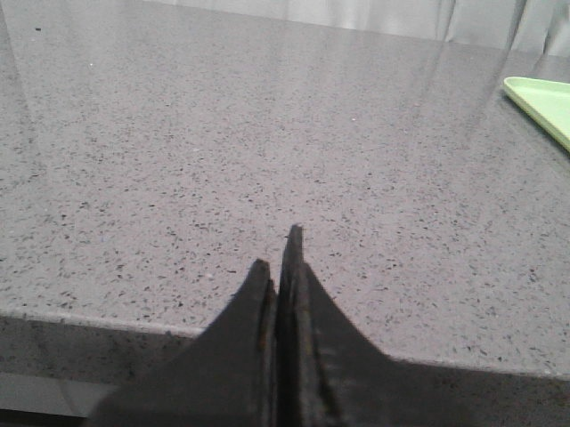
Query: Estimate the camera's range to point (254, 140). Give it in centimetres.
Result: 32.0 centimetres or so.
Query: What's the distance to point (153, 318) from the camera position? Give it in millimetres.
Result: The camera is 173 millimetres from point (153, 318).
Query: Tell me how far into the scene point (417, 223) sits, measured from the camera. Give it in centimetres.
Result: It's 25.2 centimetres away.
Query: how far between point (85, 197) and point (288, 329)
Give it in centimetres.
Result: 17.6 centimetres or so.
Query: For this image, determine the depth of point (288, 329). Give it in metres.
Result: It's 0.099 metres away.
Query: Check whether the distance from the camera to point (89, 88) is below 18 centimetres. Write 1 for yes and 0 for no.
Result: 0
